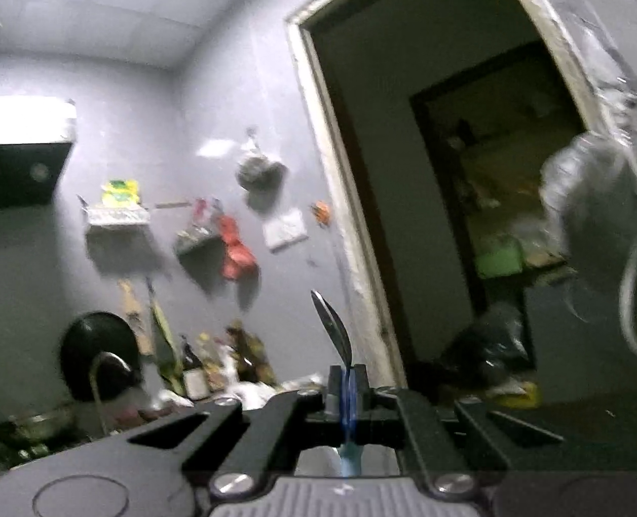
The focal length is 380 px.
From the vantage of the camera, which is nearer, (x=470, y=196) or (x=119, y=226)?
(x=119, y=226)

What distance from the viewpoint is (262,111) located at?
131.2 centimetres

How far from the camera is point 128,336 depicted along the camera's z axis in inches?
49.08

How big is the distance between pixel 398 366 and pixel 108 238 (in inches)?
46.54

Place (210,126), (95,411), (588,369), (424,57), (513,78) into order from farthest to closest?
(424,57), (513,78), (210,126), (95,411), (588,369)

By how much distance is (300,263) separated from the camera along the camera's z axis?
4.057 feet

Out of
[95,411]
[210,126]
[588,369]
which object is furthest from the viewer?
[210,126]

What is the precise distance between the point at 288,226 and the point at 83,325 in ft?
2.662

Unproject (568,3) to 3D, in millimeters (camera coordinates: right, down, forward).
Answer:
(585, -642, 599)

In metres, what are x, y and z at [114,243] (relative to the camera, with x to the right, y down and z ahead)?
(-0.819, -0.072, 1.347)

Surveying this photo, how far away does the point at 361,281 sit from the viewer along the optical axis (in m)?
1.101

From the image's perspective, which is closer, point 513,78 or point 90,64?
point 90,64

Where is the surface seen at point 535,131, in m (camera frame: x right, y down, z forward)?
(1.203, -0.744, 1.779)

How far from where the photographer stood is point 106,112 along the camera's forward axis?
1415 millimetres

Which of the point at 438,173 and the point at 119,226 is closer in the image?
the point at 119,226

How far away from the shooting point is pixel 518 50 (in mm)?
1711

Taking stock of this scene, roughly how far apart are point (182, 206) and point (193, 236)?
21.9 cm

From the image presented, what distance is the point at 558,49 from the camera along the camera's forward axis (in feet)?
2.222

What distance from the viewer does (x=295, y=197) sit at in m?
1.235

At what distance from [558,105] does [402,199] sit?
1.108 meters

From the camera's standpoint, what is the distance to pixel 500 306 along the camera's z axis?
1.852 meters

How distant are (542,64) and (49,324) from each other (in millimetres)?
2677

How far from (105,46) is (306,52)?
103.8cm
